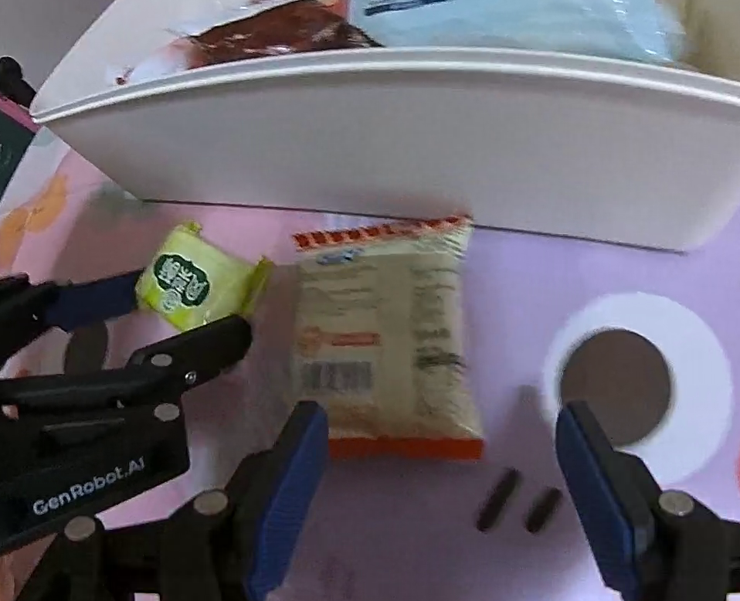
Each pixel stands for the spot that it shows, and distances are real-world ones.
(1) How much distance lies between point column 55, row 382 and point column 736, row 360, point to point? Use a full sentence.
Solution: Point column 736, row 360 lies at a distance from point column 55, row 382 of about 214 mm.
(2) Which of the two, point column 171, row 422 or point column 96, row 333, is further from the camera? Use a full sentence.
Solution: Between point column 171, row 422 and point column 96, row 333, the more distant from the lens is point column 96, row 333.
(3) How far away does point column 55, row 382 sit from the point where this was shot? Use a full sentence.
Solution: The camera depth at point column 55, row 382 is 113 mm.
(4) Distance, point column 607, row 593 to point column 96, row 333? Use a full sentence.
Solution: Taking depth into account, point column 607, row 593 and point column 96, row 333 are 250 mm apart.
